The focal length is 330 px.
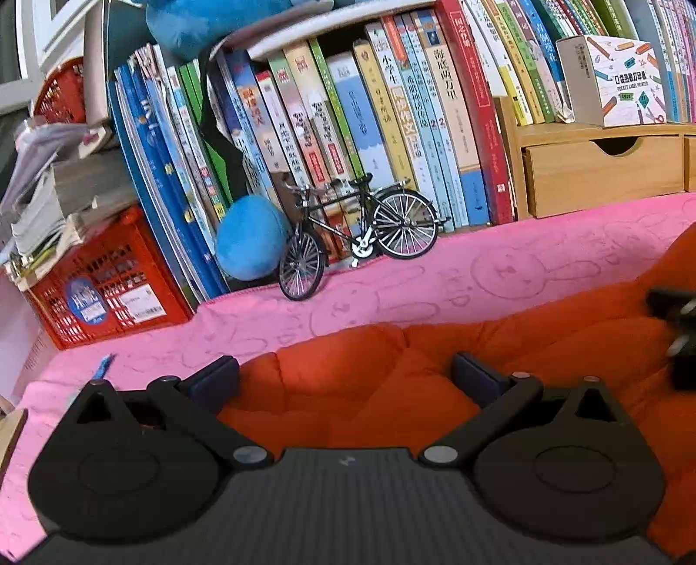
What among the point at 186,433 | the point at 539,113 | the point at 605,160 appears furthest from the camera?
the point at 539,113

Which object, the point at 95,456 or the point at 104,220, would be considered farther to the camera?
the point at 104,220

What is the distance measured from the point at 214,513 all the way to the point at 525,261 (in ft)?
0.83

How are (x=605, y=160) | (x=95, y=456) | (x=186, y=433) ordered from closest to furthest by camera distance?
(x=95, y=456) → (x=186, y=433) → (x=605, y=160)

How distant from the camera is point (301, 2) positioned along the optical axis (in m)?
0.22

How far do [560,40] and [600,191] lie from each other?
161mm

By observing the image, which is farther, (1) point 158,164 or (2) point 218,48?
(1) point 158,164

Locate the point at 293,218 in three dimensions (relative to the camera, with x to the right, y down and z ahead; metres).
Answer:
(-0.051, -0.059, 0.302)

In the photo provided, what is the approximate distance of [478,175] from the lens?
0.916ft

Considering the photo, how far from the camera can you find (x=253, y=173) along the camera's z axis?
11.42 inches

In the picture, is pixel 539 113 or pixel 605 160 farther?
pixel 539 113

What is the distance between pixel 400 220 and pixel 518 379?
0.715 ft

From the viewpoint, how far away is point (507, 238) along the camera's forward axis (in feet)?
0.85

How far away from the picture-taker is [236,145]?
282mm

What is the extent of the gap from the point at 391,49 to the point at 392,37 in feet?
0.04

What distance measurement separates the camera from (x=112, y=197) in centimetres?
25.5

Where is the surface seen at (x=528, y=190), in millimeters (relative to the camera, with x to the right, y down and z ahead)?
(167, -83, 258)

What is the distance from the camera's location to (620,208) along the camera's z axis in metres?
0.23

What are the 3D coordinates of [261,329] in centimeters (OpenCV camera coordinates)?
(-7.2, 4.0, 26.5)

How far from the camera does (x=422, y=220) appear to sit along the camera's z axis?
293 millimetres

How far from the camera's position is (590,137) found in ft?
0.71

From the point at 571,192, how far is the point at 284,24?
304 millimetres
